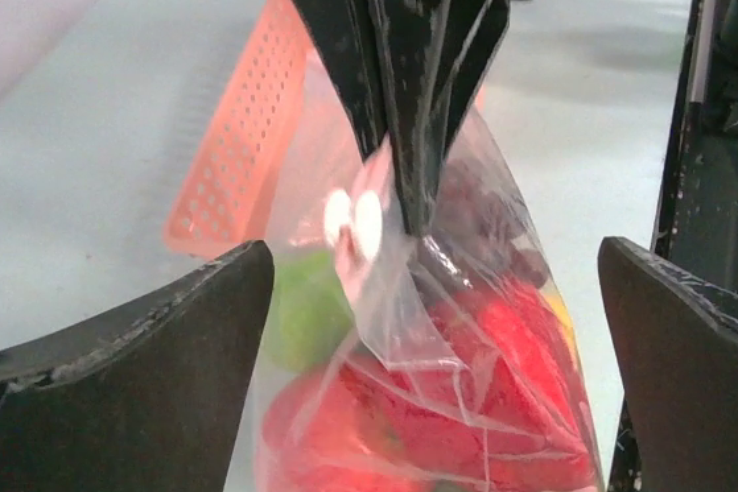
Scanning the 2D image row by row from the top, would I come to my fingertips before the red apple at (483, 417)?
Yes.
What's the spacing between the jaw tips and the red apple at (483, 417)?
Around 70 mm to the red apple at (483, 417).
